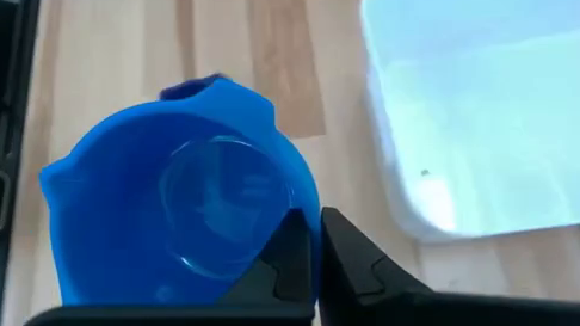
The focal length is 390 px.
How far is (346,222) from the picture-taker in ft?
0.316

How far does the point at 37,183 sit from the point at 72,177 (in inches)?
8.64

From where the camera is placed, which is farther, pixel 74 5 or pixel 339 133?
pixel 74 5

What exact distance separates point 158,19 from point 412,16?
0.659 ft

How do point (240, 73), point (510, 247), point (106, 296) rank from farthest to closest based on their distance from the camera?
point (240, 73), point (510, 247), point (106, 296)

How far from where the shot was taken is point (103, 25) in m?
0.319

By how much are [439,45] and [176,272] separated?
23.5 cm

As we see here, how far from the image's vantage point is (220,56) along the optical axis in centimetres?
29.6

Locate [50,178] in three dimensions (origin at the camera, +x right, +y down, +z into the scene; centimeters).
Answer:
(-6.0, 0.4, 9.3)

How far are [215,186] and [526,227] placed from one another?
0.189 meters

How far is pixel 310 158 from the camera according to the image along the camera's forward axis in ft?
0.861

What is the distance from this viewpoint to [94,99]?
0.294 meters

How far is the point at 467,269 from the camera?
0.231 m

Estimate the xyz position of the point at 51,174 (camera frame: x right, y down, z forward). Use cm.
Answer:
(-6.0, 0.3, 9.3)

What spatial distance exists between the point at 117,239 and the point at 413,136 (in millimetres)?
203

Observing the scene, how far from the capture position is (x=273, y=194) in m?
0.118

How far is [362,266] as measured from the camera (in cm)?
7.3

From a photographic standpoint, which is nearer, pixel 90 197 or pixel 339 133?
pixel 90 197

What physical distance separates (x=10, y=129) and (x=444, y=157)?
1.040 feet

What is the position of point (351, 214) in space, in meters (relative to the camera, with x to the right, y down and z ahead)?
(0.038, 0.032, 0.248)

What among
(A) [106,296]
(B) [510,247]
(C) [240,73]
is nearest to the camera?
(A) [106,296]

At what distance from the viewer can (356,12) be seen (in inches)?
11.73

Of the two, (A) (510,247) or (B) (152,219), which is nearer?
(B) (152,219)
